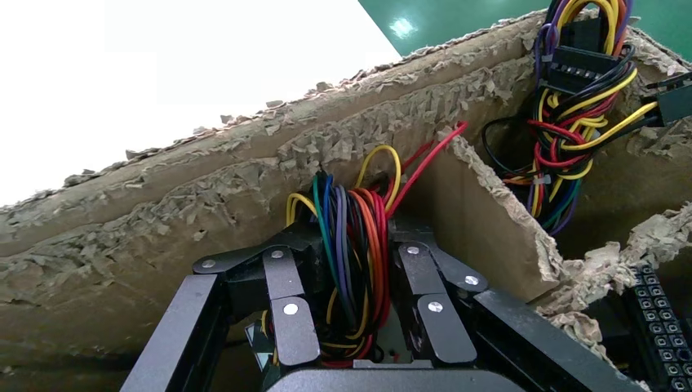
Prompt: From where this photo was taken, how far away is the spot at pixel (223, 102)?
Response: Around 49.4 centimetres.

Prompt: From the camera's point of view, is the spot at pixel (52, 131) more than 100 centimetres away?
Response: no

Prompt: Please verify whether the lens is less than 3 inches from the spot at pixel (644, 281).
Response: no

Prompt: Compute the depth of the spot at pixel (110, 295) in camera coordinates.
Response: 14.1 centimetres or so.

